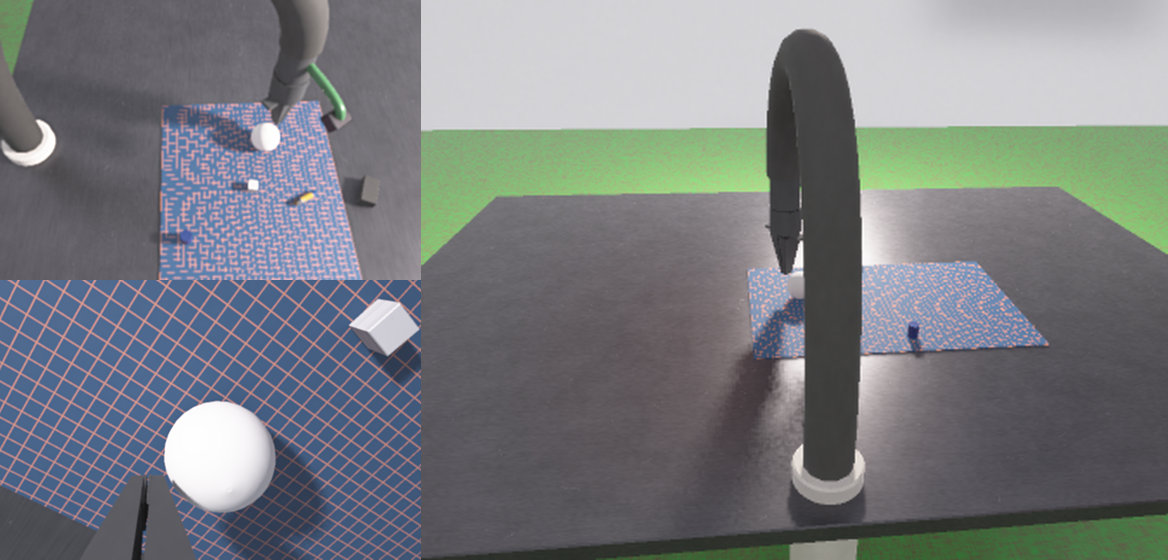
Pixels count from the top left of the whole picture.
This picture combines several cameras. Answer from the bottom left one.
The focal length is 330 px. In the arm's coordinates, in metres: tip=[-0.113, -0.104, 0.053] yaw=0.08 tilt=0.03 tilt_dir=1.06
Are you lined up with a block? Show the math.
Block: pixel (384, 327)
Going straight down, the gripper lands at: (151, 442)
Gap right in the image ≈ 0.108 m
Gap up in the image ≈ 0.067 m
Image right, in the arm's axes = (cos(yaw), sin(yaw)) = (cos(0.08), sin(0.08)) = (0.997, 0.080)
Image up, in the arm's axes = (-sin(yaw), cos(yaw)) = (-0.080, 0.997)
Move = gap right * image right + gap up * image up = 0.108 * (0.997, 0.080) + 0.067 * (-0.080, 0.997) = (0.102, 0.075) m
Goal = tip + move = (-0.113, -0.104) + (0.102, 0.075) = (-0.011, -0.029) m
Distance to move = sqrt(0.102^2 + 0.075^2) = 0.127 m
Lined up (within 0.02 m)? 0.127 >= 0.02, so no
